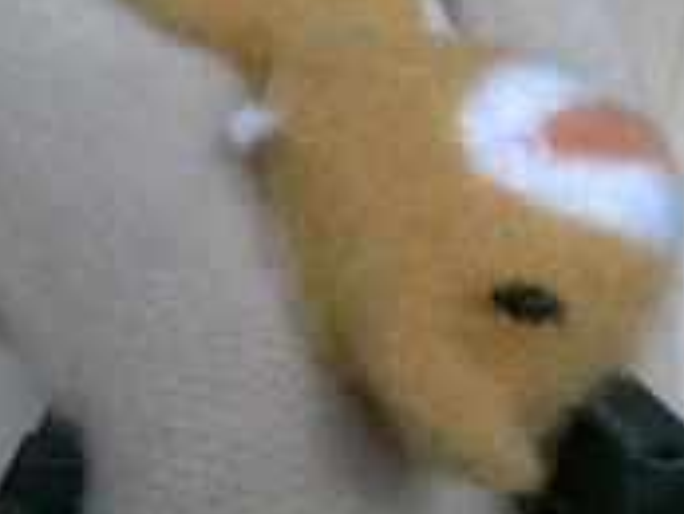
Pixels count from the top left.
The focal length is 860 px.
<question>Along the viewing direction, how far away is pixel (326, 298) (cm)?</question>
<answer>about 7.4cm</answer>
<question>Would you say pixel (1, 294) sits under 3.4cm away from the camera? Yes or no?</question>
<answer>no</answer>
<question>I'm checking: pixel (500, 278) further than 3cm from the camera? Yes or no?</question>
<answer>yes</answer>
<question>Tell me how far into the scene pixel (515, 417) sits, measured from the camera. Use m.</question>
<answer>about 0.077m</answer>
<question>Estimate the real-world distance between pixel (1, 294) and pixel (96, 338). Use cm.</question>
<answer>about 1.4cm</answer>
